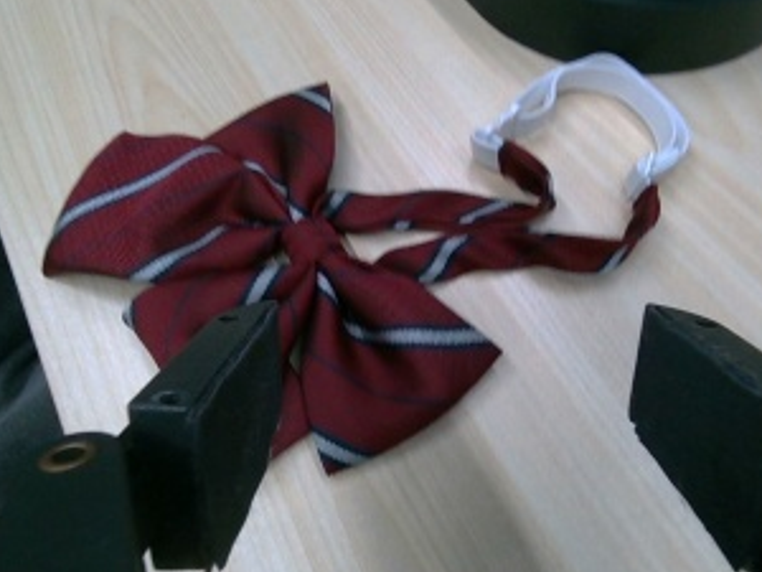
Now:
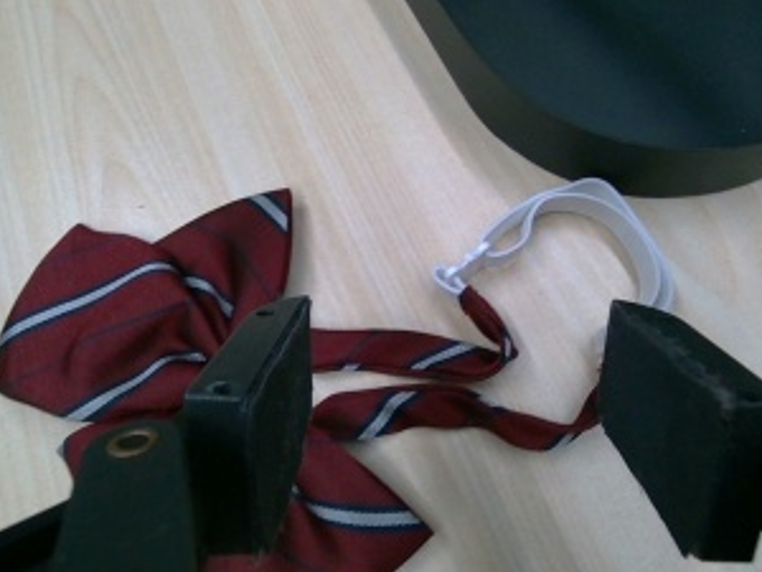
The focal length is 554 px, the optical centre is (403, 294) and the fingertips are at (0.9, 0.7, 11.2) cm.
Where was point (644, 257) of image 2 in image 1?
[658, 114]
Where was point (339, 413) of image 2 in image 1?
[397, 260]
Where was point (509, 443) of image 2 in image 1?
[563, 271]
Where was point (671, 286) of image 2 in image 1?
[686, 135]
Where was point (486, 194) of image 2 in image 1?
[505, 82]
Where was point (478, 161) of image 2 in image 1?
[495, 58]
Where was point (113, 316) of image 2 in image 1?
[167, 195]
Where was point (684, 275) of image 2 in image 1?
[694, 132]
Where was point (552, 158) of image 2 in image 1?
[561, 46]
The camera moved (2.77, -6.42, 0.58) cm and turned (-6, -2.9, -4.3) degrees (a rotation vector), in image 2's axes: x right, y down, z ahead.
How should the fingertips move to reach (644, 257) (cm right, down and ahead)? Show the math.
Same point in image 1: (658, 114)
Lens distortion: small
Corrected for the turn = (658, 114) rotated by (6, 2.9, 4.3) degrees = (720, 64)
Disparity in y = 64 − 257 = -193 px
Pixels from centre = 64 − 294 = -230 px
Depth = (focal length × move down − pixels from centre × move ahead) / disparity = (554 × (-6.42) − (-230) × 0.58) / (-193) = (-3556.68 − (-133.4)) / (-193) = -3423.28 / (-193) = 17.7 cm
Right of the camera = (x − centre x) × depth / focal length = (644 − 403) × 17.7 / 554 = 7.7 cm
Down from the camera = (y − centre y) × depth / focal length = (257 − 294) × 17.7 / 554 = -1.2 cm
From the fingertips = (right, down, depth) − fingertips = (7.7, -1.2, 17.7) − (0.9, 0.7, 11.2) = (6.8, -1.9, 6.5) cm
If I closed now, would that point be between the fingertips? no
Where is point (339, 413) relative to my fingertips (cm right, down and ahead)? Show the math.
Same point in image 1: (397, 260)
Lens distortion: small
Corrected for the turn = (397, 260) rotated by (6, 2.9, 4.3) degrees = (430, 202)
Disparity in y = 202 − 413 = -211 px
Pixels from centre = 202 − 294 = -92 px
Depth = (focal length × move down − pixels from centre × move ahead) / disparity = (554 × (-6.42) − (-92) × 0.58) / (-211) = (-3556.68 − (-53.36)) / (-211) = -3503.32 / (-211) = 16.6 cm
Right of the camera = (x − centre x) × depth / focal length = (339 − 403) × 16.6 / 554 = -1.9 cm
Down from the camera = (y − centre y) × depth / focal length = (413 − 294) × 16.6 / 554 = 3.6 cm
From the fingertips = (right, down, depth) − fingertips = (-1.9, 3.6, 16.6) − (0.9, 0.7, 11.2) = (-2.8, 2.9, 5.4) cm
If I closed now, would that point be between the fingertips? no
